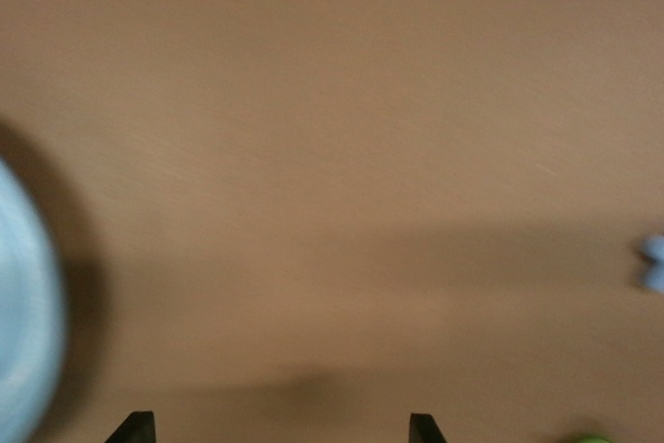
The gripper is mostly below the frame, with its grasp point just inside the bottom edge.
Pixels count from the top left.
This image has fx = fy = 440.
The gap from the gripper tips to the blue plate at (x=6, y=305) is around 157 millimeters.
